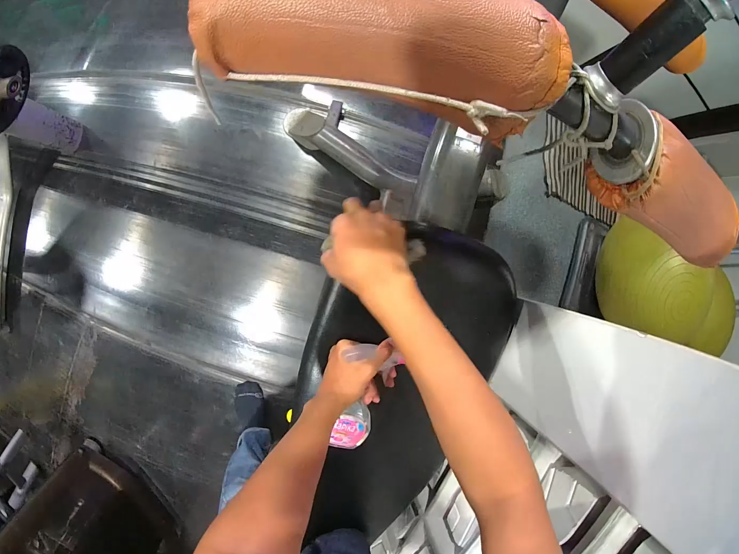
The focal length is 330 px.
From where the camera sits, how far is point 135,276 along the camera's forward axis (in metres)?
0.822

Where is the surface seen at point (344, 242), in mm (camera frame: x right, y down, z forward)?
(-26, -37, 339)

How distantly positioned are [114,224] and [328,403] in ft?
3.024

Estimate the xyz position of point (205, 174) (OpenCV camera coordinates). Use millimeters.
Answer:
(-483, -313, 851)

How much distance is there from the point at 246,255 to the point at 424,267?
625 mm

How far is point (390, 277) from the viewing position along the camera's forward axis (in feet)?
1.004

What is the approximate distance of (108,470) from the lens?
80.1 cm

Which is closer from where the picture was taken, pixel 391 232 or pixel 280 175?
pixel 391 232

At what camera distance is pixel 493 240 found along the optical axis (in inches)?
40.08

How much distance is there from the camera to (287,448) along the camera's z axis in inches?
10.91

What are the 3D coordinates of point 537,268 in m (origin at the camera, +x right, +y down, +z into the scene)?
(0.595, -0.034, 1.045)

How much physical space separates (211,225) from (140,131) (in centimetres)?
45.9

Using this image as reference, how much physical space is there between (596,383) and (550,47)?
0.338 meters

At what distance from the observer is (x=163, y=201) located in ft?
2.693

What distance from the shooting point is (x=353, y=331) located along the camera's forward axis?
1.448ft

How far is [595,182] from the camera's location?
0.266 m

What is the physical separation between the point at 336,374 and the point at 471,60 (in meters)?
0.365

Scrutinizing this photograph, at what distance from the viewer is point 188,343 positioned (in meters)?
0.881

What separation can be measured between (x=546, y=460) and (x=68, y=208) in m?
1.497

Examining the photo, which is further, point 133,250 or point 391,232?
point 133,250
